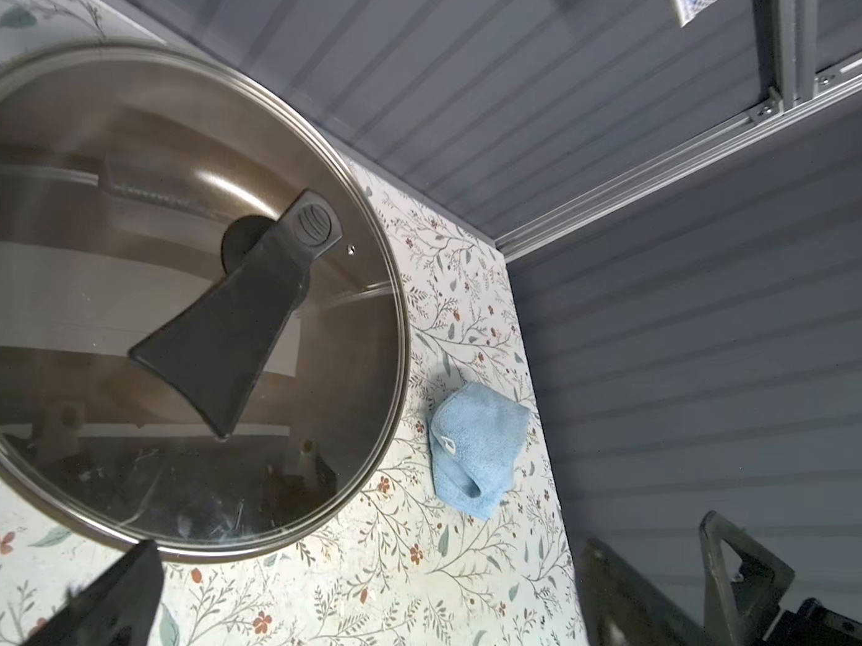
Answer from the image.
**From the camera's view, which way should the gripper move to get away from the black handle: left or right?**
Right

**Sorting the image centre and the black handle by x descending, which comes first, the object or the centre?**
The centre

